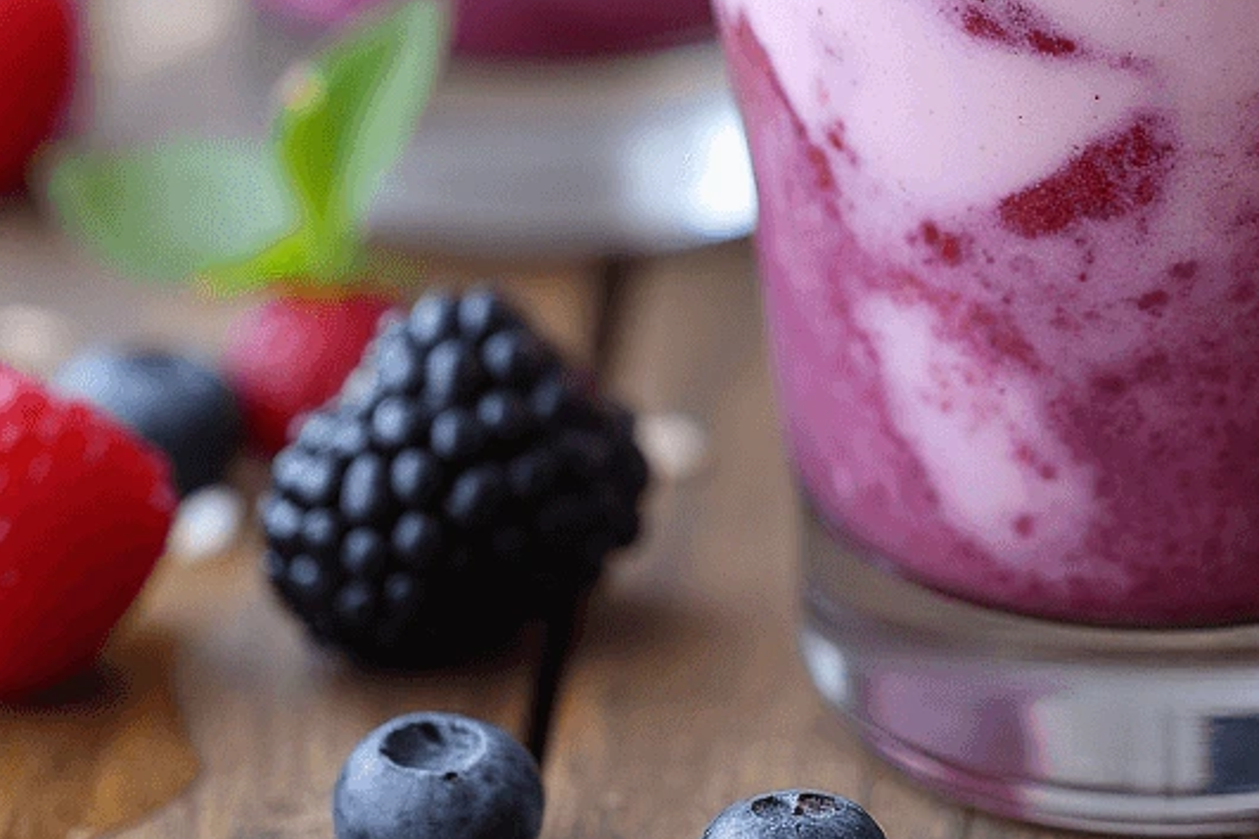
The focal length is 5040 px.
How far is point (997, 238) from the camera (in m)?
0.344
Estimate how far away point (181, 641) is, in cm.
38.4
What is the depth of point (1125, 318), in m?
0.344
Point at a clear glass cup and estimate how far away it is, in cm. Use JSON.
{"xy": [1177, 148], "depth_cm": 33.8}
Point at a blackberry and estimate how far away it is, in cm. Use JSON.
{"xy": [449, 489], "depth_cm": 37.4}
